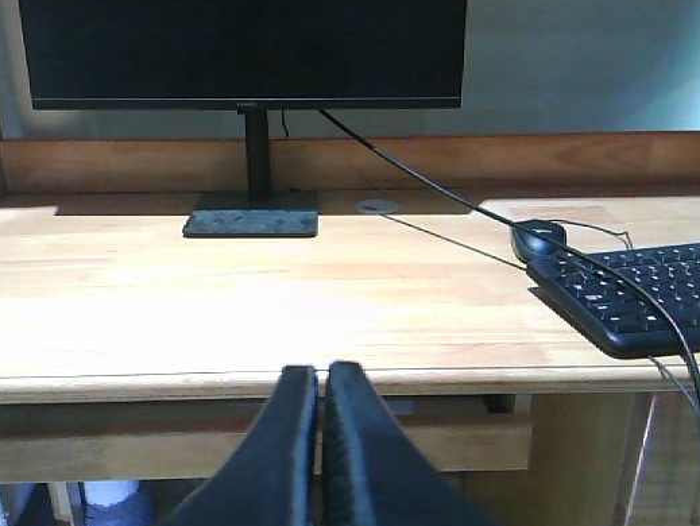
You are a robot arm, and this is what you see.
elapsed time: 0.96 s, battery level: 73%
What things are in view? Monitor, keyboard, mouse, cables, wooden desk
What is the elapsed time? 0.96 s
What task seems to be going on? Possibly tidying a computer desk
Answer this for the image: the spot at pixel (109,216) closer to the camera than the black mouse at (542,236)? No
what is distance of the black keyboard at (673,293) to the camera
(in centimetres) A rough figure will do. Reply in plain English. I'd say 63 cm.
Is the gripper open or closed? Closed, or nearly so
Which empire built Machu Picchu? The Inca Empire
I'd like the distance from the camera to the spot at pixel (618,188). (in centimetres) A rough figure will do. Reply in plain English. The depth is 102 cm.
